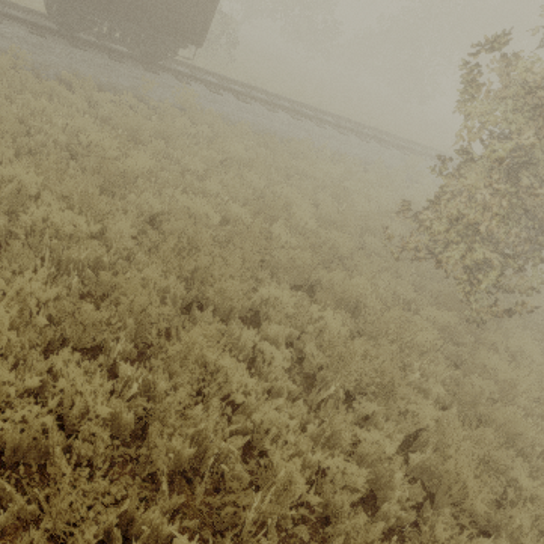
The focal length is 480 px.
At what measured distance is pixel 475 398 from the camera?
22.3ft

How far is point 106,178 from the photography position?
7180 millimetres

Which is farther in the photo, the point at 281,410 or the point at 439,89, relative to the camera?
the point at 439,89

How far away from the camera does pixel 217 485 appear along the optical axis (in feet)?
14.1

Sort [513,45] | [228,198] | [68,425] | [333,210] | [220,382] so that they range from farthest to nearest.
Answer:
[513,45], [333,210], [228,198], [220,382], [68,425]

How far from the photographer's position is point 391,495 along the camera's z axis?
4.99 m

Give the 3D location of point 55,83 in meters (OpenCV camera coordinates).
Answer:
(-4.40, -3.83, 8.97)

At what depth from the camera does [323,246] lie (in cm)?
851

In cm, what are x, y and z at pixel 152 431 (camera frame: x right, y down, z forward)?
(-100, 130, 393)

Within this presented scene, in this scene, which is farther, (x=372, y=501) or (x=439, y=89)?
(x=439, y=89)

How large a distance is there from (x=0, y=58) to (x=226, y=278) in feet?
22.4

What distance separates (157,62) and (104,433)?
1194 centimetres

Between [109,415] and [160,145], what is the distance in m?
6.79

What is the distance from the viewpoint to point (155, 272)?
18.2 feet

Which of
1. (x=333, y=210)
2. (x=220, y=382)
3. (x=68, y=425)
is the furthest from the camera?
(x=333, y=210)

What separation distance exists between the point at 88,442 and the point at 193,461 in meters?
0.96

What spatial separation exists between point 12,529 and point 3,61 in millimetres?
8723

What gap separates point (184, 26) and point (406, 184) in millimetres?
8461

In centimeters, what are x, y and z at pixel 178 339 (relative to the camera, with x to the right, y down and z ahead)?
(-110, 76, 546)

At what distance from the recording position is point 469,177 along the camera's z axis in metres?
7.66

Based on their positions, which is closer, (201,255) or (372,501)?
(372,501)

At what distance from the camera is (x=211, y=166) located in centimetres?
928

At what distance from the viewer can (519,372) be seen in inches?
292
